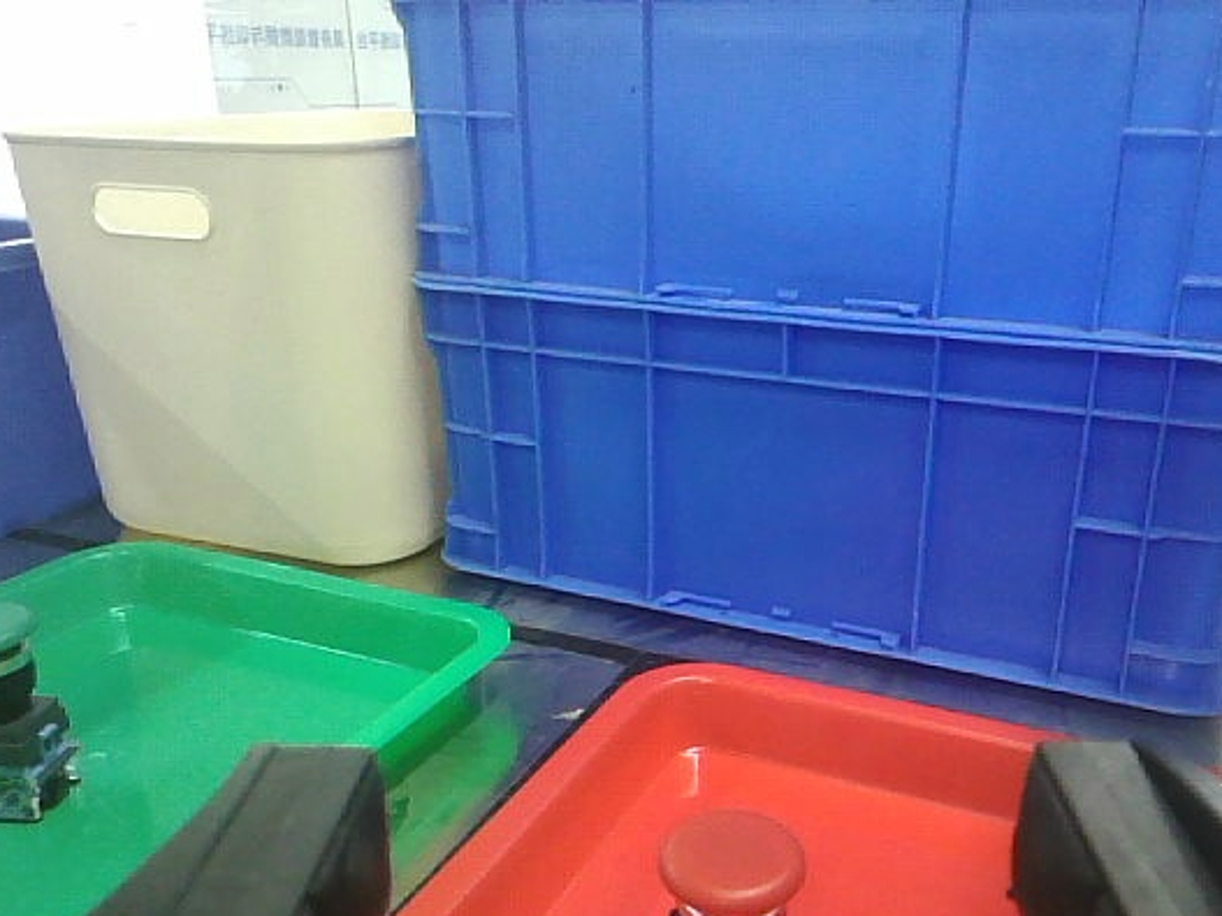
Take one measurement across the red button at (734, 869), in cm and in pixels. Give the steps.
Real size ≈ 3.5 cm
Edge pixels: (680, 904), (792, 833)
Size in the image = √((792 - 680)² + (904 - 833)²) = 133 px
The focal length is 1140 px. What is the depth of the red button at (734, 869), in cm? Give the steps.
Distance from the camera = focal length · real size / size in the image = 1140 · 3.5 / 133 = 30.0 cm
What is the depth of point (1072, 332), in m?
0.466
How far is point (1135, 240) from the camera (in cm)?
45.1
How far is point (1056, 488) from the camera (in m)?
0.494
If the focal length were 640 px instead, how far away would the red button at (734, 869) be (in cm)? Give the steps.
Distance from the camera = focal length · real size / size in the image = 640 · 3.5 / 133 = 16.8 cm
